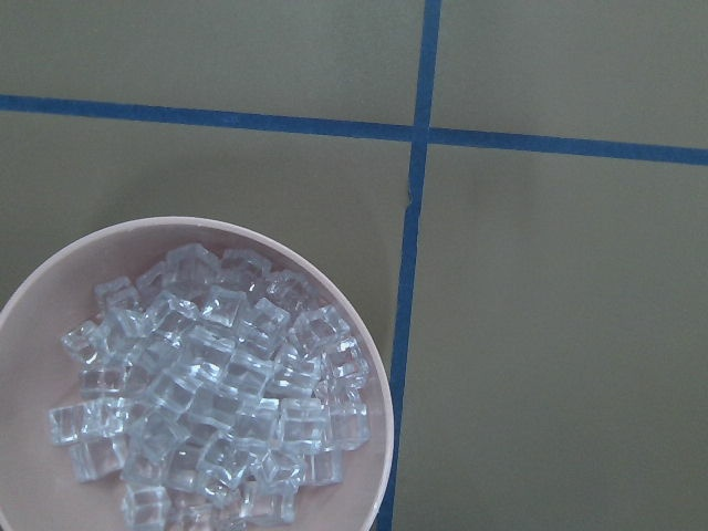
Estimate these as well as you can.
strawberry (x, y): can't see any strawberry
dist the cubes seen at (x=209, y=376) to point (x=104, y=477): 9.2 centimetres
